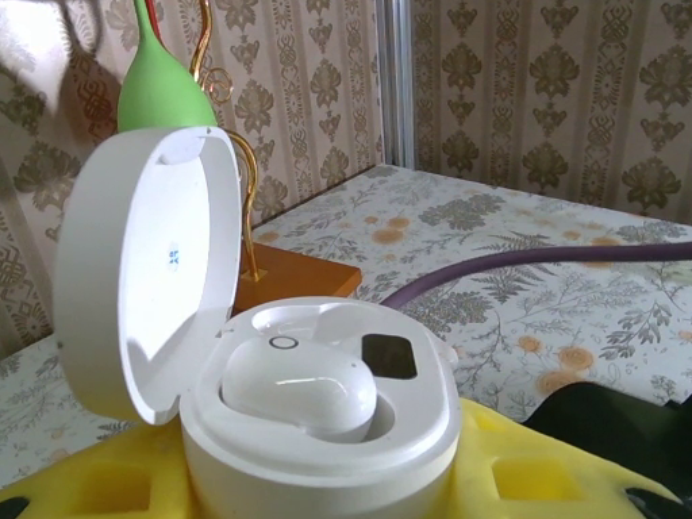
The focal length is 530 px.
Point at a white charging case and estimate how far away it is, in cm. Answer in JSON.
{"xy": [150, 243], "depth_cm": 9.7}
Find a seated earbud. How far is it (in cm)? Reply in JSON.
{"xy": [318, 388], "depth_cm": 7.2}
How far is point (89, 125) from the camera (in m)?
0.563
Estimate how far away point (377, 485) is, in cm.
6.3
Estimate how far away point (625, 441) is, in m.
0.116
